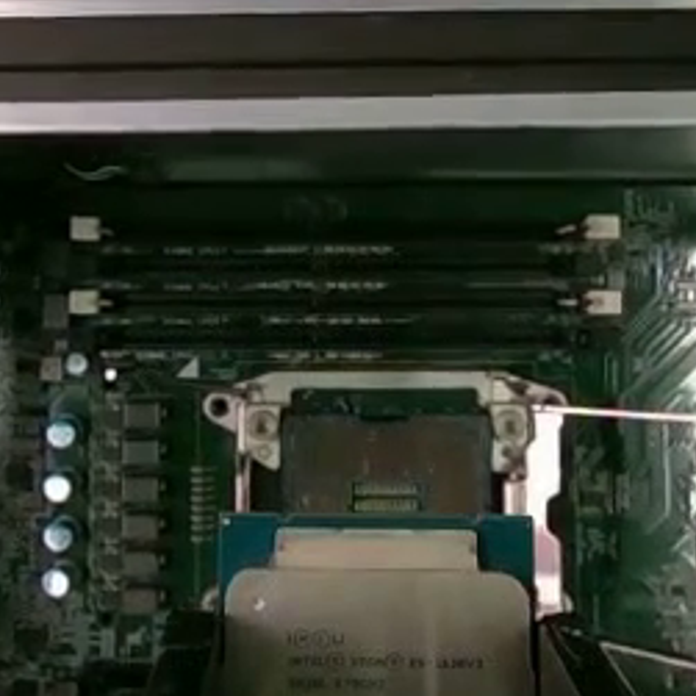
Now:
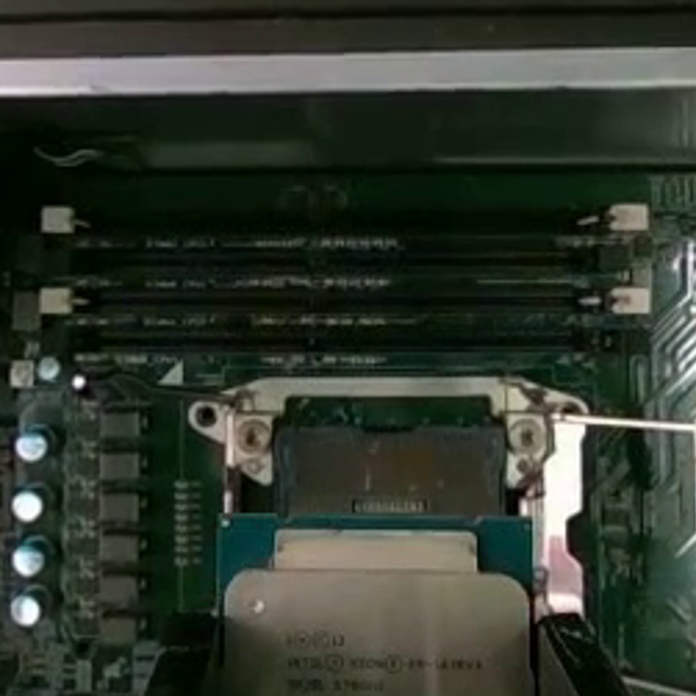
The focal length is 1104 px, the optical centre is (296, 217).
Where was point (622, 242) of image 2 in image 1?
[597, 249]
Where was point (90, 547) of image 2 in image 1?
[113, 526]
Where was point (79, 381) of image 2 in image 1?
[108, 374]
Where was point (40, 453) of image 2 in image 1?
[68, 440]
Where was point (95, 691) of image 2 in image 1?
[118, 657]
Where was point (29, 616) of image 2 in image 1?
[58, 589]
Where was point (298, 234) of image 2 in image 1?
[302, 241]
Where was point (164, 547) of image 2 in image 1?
[182, 526]
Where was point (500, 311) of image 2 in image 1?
[486, 311]
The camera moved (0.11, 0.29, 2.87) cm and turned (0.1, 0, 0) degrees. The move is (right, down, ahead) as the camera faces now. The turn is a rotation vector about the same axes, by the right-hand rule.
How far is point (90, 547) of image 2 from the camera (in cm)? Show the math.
In image 1: (113, 526)
Lens distortion: small
Corrected for the turn = (113, 526) rotated by (-0.1, 0, 0) degrees = (113, 528)
Parallax in x = 113 - 90 = 23 px
Pixels from centre = 113 - 296 = -183 px
Depth = (focal length × move right - pixels from centre × move ahead) / parallax = (1104 × 0.11 - (-183) × 2.87) / 23 = (121.44 - (-525.21)) / 23 = 646.65 / 23 = 28.1 cm
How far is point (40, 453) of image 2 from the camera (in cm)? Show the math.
In image 1: (68, 440)
Lens distortion: small
Corrected for the turn = (68, 440) rotated by (-0.1, 0, 0) degrees = (68, 442)
Parallax in x = 68 - 40 = 28 px
Pixels from centre = 68 - 296 = -228 px
Depth = (focal length × move right - pixels from centre × move ahead) / parallax = (1104 × 0.11 - (-228) × 2.87) / 28 = (121.44 - (-654.36)) / 28 = 775.8 / 28 = 27.7 cm
